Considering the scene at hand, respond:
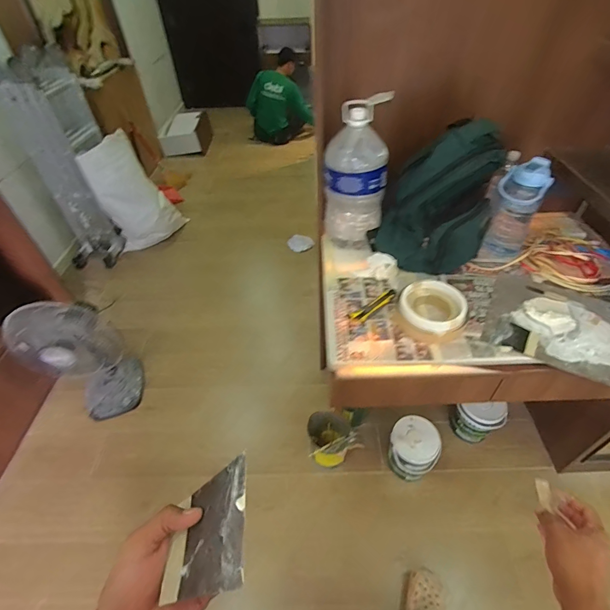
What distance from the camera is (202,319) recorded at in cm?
221.9

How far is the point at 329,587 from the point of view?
1238 mm

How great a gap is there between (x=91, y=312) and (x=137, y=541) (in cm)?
139.5

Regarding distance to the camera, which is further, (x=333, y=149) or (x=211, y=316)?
(x=211, y=316)

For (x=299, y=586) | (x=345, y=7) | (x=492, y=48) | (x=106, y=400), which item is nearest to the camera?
(x=345, y=7)

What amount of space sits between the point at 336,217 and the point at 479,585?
1294 mm

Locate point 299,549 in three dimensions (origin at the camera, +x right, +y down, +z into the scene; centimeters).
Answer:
(-1.6, 87.7, 132.2)

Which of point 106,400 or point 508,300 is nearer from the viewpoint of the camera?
point 508,300

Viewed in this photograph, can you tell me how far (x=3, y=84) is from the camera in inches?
66.01

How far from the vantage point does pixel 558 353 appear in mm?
842

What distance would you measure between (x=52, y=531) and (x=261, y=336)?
3.986 feet

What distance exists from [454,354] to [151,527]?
72.0 centimetres

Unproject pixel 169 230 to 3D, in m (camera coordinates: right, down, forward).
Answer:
(-0.967, -0.540, 2.557)

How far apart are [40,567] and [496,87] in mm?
2236

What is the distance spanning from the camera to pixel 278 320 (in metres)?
2.225

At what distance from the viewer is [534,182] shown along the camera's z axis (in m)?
0.918

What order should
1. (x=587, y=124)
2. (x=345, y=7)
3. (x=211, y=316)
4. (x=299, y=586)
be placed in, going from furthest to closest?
(x=211, y=316)
(x=299, y=586)
(x=587, y=124)
(x=345, y=7)

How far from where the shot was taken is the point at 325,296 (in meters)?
1.039

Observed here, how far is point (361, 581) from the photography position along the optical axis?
1.248 m

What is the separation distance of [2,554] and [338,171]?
70.93 inches

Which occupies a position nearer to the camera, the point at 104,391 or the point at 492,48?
the point at 492,48

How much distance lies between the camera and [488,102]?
1.036 m

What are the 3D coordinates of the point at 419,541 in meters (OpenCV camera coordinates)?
(0.411, 0.844, 1.302)
